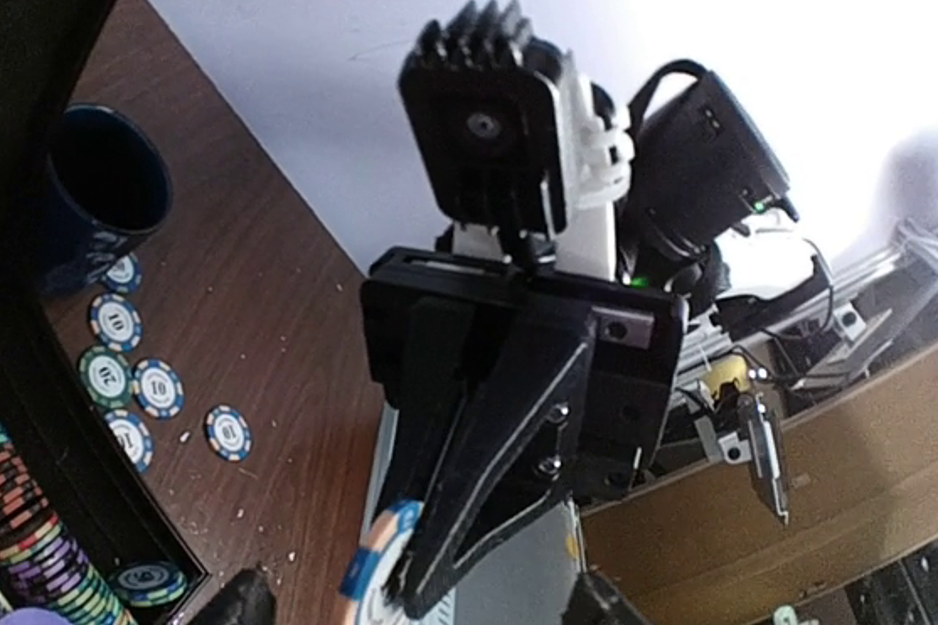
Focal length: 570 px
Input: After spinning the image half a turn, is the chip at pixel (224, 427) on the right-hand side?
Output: yes
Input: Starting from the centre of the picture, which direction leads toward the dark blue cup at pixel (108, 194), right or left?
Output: left
